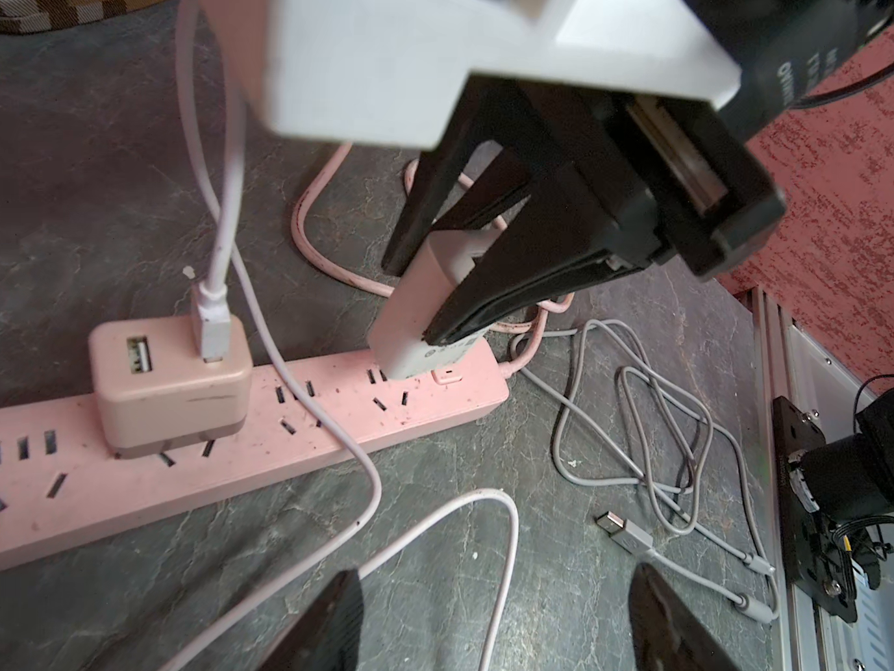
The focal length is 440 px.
Direction to move the gripper sideways, away from the USB charger block near (174,393): right.
The pale adapter near (416,338) lies, in relation to the USB charger block near (174,393), on the right side of it in the image.
The vertical direction in the image that takes the gripper away from the pale adapter near (416,338) is down.
